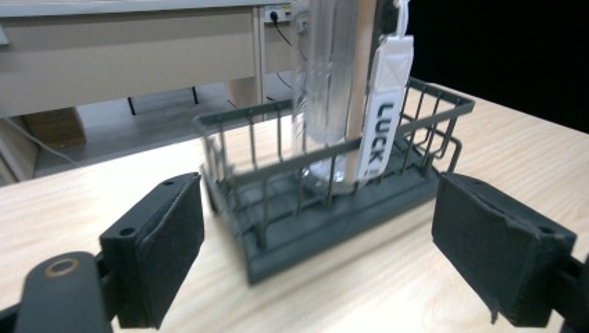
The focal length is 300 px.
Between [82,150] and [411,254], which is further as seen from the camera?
[82,150]

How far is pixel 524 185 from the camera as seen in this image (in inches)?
14.29

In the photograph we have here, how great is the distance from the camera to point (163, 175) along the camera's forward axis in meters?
0.355

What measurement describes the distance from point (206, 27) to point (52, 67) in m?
0.672

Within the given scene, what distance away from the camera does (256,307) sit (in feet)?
0.752

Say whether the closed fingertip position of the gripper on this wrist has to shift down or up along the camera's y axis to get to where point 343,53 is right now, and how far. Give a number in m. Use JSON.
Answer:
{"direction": "up", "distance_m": 0.083}

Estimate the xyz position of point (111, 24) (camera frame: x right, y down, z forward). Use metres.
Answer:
(-0.777, -0.607, 1.270)

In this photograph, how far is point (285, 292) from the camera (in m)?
0.241

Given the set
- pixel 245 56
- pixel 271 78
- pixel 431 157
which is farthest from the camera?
pixel 271 78

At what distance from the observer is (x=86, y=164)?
1.524m

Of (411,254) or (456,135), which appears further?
(456,135)

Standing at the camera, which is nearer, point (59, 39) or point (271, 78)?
point (59, 39)

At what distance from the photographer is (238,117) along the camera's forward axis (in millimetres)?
257

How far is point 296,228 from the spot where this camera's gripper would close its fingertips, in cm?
16.0

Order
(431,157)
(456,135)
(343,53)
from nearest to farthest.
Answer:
(343,53)
(431,157)
(456,135)

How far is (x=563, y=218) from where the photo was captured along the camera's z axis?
1.040ft

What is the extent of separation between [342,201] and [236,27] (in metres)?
1.456

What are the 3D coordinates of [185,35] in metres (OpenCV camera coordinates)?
(-0.518, -0.624, 1.422)

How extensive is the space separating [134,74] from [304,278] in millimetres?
1482

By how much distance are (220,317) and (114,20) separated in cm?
146.1

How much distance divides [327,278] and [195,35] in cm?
148.1

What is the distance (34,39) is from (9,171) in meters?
0.610

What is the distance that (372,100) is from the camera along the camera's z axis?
0.637 ft

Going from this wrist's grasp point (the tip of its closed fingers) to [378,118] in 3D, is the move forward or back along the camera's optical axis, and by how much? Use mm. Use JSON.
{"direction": "forward", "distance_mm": 89}

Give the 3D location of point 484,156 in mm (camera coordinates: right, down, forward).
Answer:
(263, -15, 416)

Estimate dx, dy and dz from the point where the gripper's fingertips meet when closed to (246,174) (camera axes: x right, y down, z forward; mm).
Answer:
(-38, -3, 67)

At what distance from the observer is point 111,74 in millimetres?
1364
